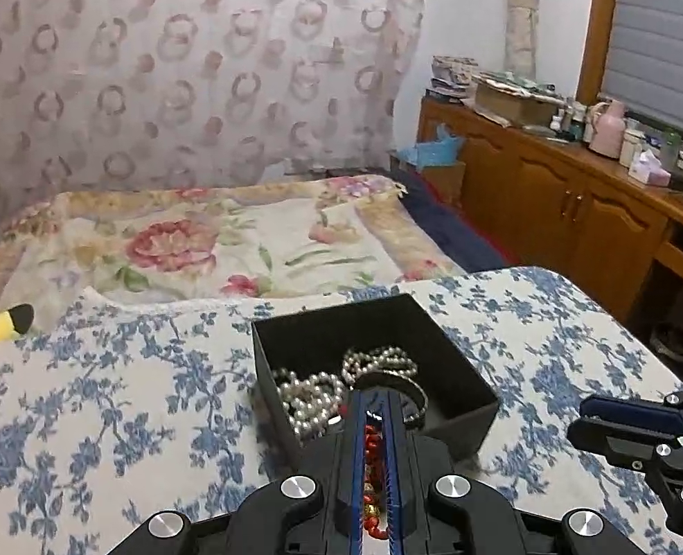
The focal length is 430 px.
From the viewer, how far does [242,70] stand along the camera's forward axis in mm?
1816

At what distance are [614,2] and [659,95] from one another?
1.737ft

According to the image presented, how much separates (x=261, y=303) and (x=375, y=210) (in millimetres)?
943

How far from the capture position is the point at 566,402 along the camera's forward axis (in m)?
0.318

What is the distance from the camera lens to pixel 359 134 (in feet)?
7.115

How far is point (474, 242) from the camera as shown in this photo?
1176mm

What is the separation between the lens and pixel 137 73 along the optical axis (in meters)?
1.633

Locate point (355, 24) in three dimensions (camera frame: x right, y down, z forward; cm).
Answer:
(4.8, -125.6, 185.1)

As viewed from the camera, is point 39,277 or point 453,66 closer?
point 39,277

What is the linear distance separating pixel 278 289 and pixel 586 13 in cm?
191.6

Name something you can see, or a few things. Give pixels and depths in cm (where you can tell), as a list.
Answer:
- wooden cabinet (578, 217): 137.9 cm
- black jewelry box (465, 379): 27.6 cm
- red string bracelet (370, 470)

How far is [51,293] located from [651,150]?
200.9 cm

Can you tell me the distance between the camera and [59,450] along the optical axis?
0.241 meters

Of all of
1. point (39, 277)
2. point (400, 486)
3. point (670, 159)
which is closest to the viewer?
point (400, 486)

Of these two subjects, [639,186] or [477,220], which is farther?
[477,220]

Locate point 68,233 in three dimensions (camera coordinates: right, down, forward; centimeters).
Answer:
(-77.5, -13.3, 102.8)

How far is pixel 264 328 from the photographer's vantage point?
30.2cm

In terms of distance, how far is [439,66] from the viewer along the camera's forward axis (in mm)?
2109
